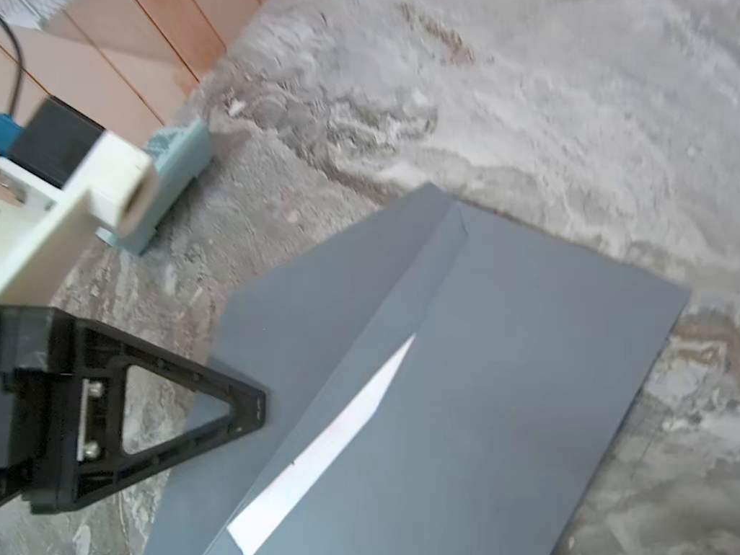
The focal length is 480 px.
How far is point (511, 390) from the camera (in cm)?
21.6
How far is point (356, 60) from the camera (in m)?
0.417
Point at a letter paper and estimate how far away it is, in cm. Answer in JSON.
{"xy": [322, 456], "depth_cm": 24.3}
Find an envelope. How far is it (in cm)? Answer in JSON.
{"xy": [472, 424], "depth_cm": 21.7}
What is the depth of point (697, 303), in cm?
19.9
